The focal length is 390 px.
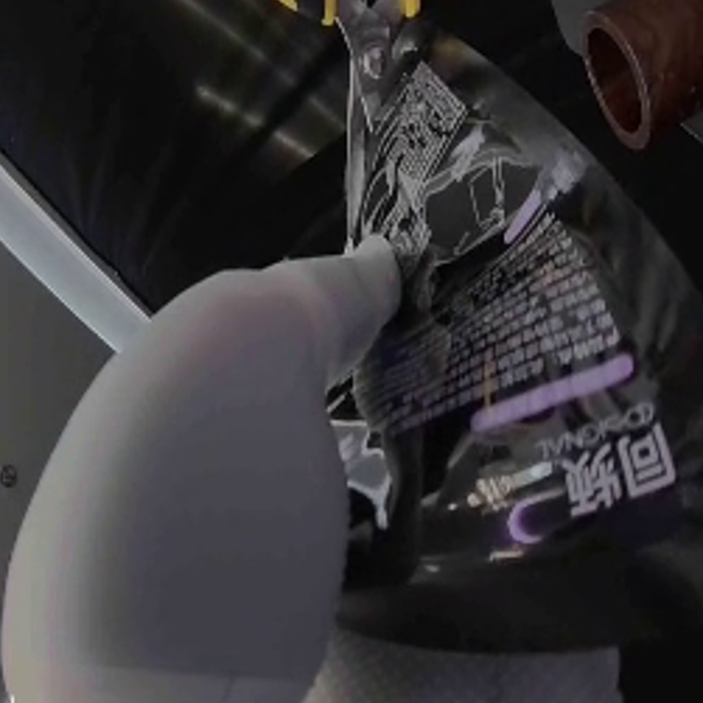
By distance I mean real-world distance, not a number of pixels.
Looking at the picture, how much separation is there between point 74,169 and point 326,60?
0.955 meters

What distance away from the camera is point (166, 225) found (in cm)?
125.2

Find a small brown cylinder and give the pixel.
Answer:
(670, 49)

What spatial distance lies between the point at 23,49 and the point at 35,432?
105.7cm

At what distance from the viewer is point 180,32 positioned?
0.870 metres

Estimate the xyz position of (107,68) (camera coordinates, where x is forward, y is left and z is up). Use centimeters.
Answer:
(89.6, 73.4, 71.8)

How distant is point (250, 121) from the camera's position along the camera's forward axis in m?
1.053

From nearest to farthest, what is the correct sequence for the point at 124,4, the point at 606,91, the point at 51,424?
the point at 606,91
the point at 124,4
the point at 51,424

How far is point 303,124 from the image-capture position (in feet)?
3.502

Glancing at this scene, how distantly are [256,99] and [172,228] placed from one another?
1.688ft

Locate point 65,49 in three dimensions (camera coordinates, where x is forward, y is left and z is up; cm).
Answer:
(82.5, 86.7, 77.7)

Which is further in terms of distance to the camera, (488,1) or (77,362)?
(77,362)

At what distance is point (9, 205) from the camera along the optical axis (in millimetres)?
1007

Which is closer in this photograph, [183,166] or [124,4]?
[124,4]

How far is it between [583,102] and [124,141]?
1388mm

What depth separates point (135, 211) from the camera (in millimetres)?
1208

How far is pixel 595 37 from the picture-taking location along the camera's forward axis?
0.213 meters

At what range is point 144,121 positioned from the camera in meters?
1.017
